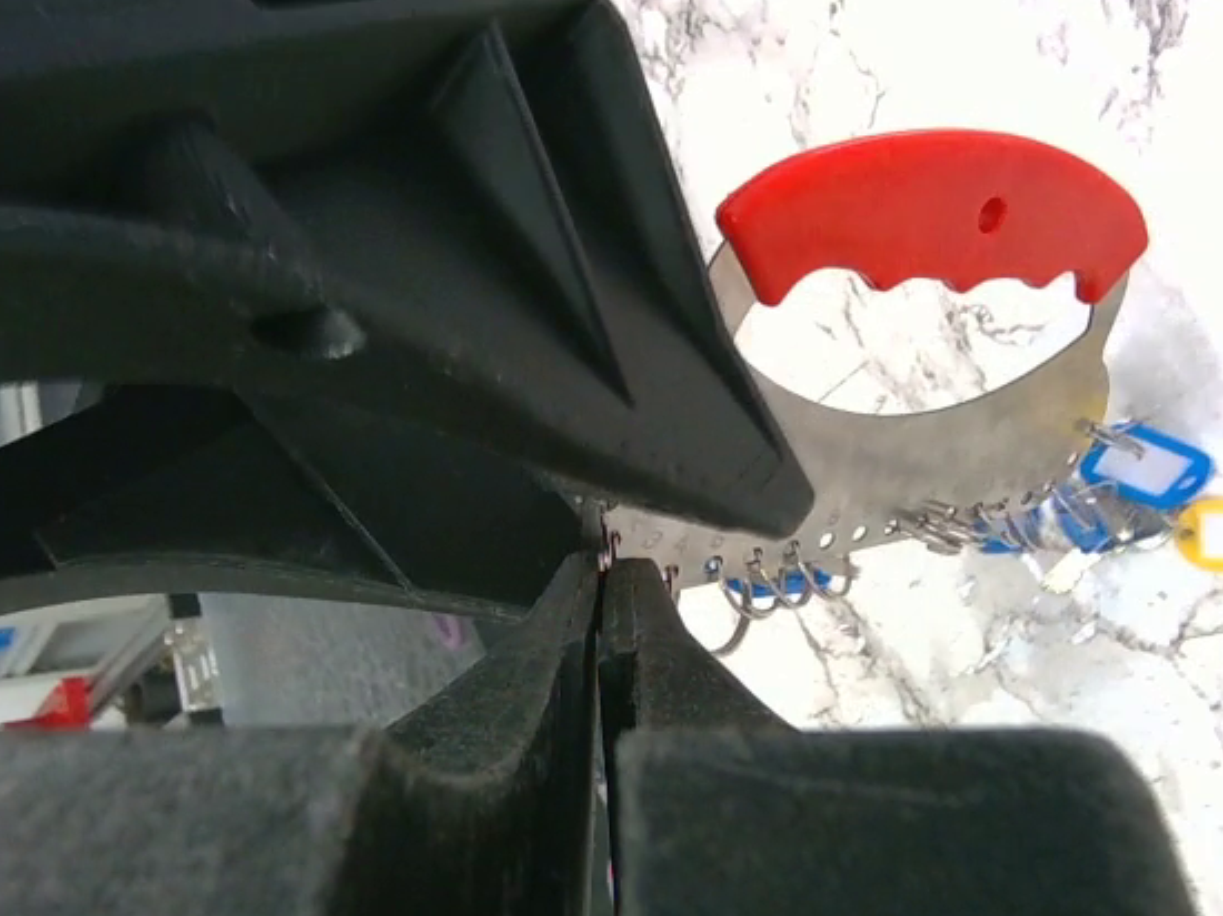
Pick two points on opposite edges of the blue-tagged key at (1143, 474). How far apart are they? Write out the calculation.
Physical span: about 2.3 cm
Edge pixels: (1131, 502), (1162, 435)
Span in pixels = sqrt((1162 - 1131)^2 + (502 - 435)^2) = 74 px
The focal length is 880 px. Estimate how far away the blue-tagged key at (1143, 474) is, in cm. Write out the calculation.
Distance from the camera = focal length * physical span / span in pixels = 880 * 2.3 / 74 = 27.4 cm
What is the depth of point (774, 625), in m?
0.379
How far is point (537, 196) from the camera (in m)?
0.103
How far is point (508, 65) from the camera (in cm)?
9.9
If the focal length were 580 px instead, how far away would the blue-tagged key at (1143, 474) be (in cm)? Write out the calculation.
Distance from the camera = focal length * physical span / span in pixels = 580 * 2.3 / 74 = 18.0 cm
